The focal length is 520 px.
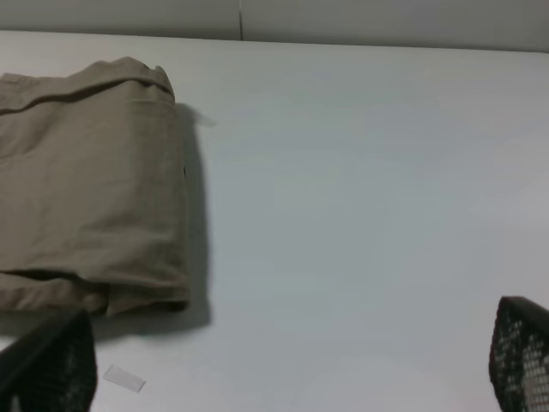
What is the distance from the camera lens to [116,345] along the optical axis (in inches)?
15.20

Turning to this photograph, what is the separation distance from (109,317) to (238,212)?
0.477ft

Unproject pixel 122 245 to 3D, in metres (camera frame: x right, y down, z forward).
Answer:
(-0.108, 0.026, 0.372)

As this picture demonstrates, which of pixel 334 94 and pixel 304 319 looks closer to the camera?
pixel 304 319

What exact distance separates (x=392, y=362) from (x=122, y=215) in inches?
8.98

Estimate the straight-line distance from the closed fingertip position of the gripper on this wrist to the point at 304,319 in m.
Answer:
0.290

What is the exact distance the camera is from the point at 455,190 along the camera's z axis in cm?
49.7

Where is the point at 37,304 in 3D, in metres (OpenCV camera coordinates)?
(-0.160, 0.064, 0.356)

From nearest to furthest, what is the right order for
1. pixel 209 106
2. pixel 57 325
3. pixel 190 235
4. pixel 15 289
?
1. pixel 57 325
2. pixel 15 289
3. pixel 190 235
4. pixel 209 106

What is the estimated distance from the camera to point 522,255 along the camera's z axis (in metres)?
0.444

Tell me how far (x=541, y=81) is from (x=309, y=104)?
0.915 feet

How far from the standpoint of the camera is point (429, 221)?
0.471 m

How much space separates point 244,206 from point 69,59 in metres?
0.322

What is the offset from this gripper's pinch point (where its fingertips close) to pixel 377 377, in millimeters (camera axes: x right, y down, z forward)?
(70, 89, 253)

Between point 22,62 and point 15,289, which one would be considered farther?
point 22,62

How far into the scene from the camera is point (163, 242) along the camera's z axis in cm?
38.6

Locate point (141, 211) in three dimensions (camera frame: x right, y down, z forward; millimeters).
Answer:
(-100, 1, 397)

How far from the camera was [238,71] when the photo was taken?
627 millimetres

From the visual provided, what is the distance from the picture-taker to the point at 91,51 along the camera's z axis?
648 millimetres

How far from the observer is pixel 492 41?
0.664 m

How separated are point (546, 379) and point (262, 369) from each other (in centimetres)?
29.6

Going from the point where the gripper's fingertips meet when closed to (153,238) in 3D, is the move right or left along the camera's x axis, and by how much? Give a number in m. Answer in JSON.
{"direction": "left", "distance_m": 0.092}

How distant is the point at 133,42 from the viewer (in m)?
0.664

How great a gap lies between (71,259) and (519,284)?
346mm

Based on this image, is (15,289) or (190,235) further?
(190,235)

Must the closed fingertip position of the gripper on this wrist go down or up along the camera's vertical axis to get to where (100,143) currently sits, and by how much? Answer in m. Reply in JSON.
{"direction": "up", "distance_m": 0.088}

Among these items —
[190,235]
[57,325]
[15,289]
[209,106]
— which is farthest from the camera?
[209,106]
